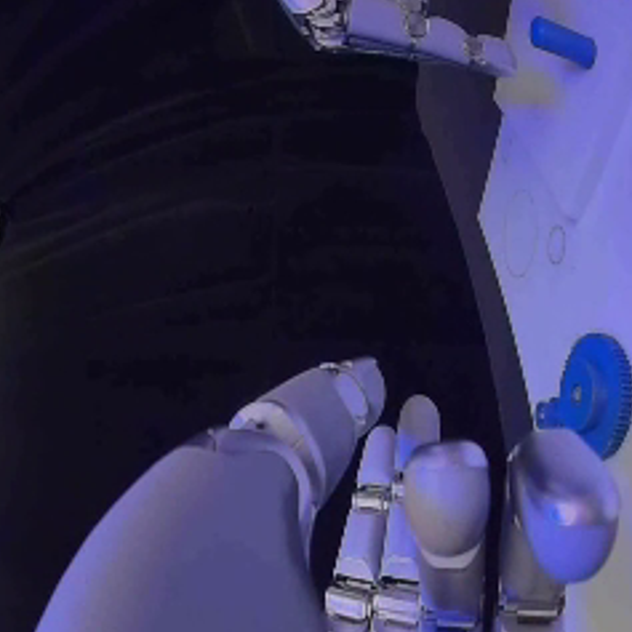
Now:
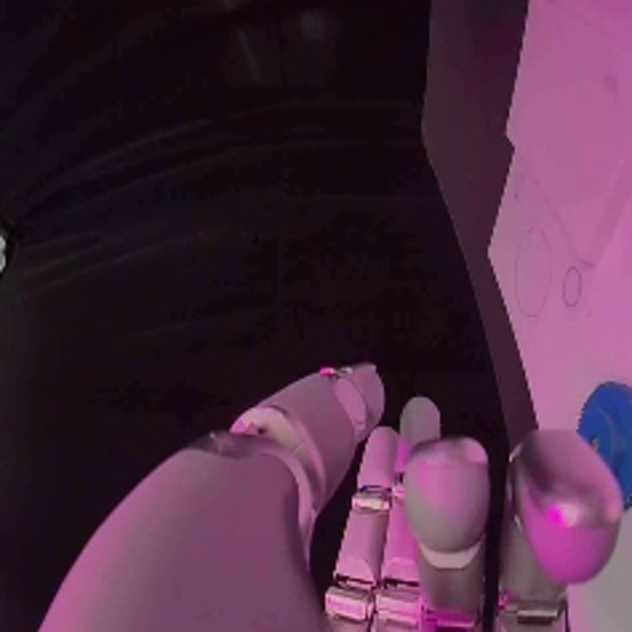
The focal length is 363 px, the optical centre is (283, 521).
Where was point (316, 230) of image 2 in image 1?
[309, 201]
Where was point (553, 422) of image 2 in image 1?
[540, 383]
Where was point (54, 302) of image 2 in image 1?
[47, 278]
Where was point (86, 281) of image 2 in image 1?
[79, 256]
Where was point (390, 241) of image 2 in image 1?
[384, 211]
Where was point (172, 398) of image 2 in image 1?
[165, 369]
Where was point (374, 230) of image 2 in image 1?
[368, 200]
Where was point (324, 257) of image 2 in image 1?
[317, 227]
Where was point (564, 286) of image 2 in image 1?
[549, 245]
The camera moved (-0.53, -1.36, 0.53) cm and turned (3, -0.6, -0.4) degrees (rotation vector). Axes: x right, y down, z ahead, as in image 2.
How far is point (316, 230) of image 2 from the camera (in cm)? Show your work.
Match in image 1: (309, 201)
Lens distortion: too large to triangulate
Estimated depth ≈ 80.5 cm
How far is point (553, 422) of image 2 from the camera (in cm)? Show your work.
Match in image 1: (540, 383)
Lens distortion: too large to triangulate
Estimated depth ≈ 22.4 cm
